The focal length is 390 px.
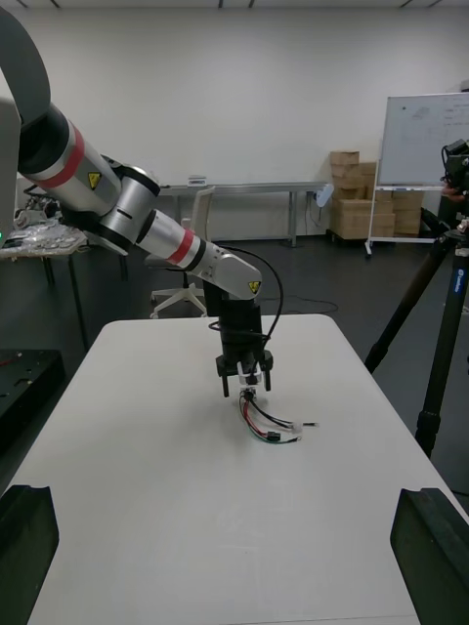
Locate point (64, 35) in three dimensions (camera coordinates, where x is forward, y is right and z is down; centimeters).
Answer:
(400.6, -173.2, -293.7)

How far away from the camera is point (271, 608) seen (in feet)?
1.49

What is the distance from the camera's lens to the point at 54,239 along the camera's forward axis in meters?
2.64

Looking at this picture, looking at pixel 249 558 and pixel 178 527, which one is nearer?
pixel 249 558

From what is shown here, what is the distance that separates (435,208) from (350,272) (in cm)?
190.0

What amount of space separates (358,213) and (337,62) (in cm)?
169.2

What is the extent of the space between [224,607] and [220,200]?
4.83 meters

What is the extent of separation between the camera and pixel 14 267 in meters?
4.54

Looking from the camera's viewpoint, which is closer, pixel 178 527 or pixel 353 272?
pixel 178 527

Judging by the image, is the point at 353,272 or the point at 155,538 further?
the point at 353,272

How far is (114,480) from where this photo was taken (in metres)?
0.65

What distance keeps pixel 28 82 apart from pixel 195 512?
0.58 metres

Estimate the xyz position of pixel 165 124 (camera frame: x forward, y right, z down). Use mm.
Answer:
(4400, -731, -2180)

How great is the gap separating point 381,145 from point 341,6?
1.50 m

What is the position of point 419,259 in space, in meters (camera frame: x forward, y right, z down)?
(4.608, 2.297, -0.655)

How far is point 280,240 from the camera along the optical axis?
5.29 meters

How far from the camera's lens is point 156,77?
421.2cm

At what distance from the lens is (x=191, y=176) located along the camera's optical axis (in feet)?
15.21

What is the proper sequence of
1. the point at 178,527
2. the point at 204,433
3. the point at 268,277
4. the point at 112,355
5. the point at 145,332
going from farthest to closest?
the point at 268,277 > the point at 145,332 > the point at 112,355 > the point at 204,433 > the point at 178,527

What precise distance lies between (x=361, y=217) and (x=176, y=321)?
13.311 ft

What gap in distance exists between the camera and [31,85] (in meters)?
0.36

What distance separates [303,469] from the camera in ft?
2.16

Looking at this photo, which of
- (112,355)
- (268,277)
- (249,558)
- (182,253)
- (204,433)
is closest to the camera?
(249,558)
